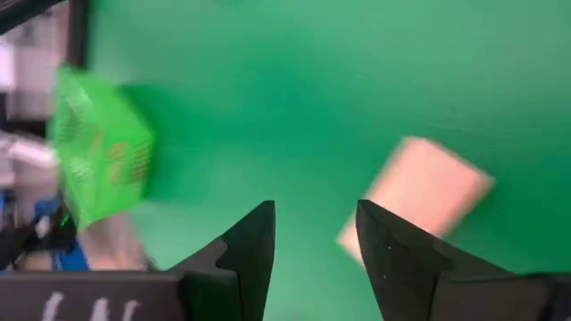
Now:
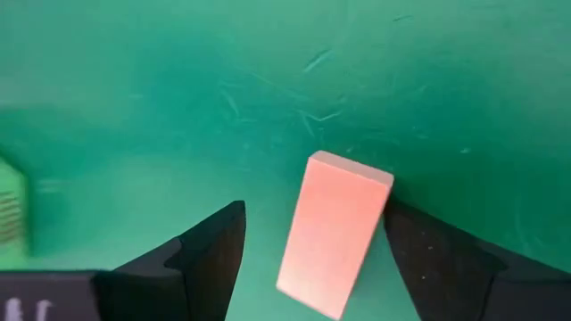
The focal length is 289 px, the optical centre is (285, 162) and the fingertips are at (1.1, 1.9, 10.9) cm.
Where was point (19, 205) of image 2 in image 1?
[147, 154]
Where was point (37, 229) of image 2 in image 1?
[154, 178]
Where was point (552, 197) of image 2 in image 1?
out of view
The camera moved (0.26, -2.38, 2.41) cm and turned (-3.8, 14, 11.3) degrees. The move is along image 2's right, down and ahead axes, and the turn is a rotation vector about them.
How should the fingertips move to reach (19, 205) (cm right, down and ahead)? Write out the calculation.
Same point in image 1: (147, 154)
Lens distortion: small
With the camera's turn undone = (147, 154) rotated by (3.8, -14, -11.3) degrees = (46, 171)
Shift in y = 171 - 205 = -34 px
Pixels from centre = 171 - 162 = 9 px
Depth = (focal length · move down - pixels from centre · move ahead) / shift = (289 · (-2.38) - 9 · 2.41) / (-34) = (-687.82 - 21.69) / (-34) = -709.51 / (-34) = 20.9 cm
Right of the camera ≈ -19.5 cm
Down from the camera ≈ 3.1 cm
Offset = (right, down, depth) - fingertips = (-19.5, 3.1, 20.9) - (1.1, 1.9, 10.9) = (-20.6, 1.2, 10.0) cm
Is that point where the fingertips would close? no
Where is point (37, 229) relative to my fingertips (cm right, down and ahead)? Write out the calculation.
Same point in image 1: (154, 178)
Lens distortion: small
With the camera's turn undone = (154, 178) rotated by (3.8, -14, -11.3) degrees = (63, 197)
Shift in y = 197 - 229 = -32 px
Pixels from centre = 197 - 162 = 35 px
Depth = (focal length · move down - pixels from centre · move ahead) / shift = (289 · (-2.38) - 35 · 2.41) / (-32) = (-687.82 - 84.35) / (-32) = -772.17 / (-32) = 24.1 cm
Right of the camera ≈ -21.0 cm
Down from the camera ≈ 5.6 cm
Offset = (right, down, depth) - fingertips = (-21.0, 5.6, 24.1) - (1.1, 1.9, 10.9) = (-22.1, 3.7, 13.2) cm
Is that point where the fingertips would close? no
